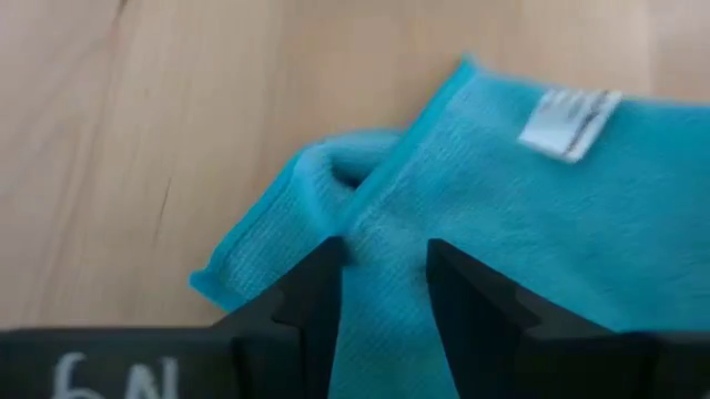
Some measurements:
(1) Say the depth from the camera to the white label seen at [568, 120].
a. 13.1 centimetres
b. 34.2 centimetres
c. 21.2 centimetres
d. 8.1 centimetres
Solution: a
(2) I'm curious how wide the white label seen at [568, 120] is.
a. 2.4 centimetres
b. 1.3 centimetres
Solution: a
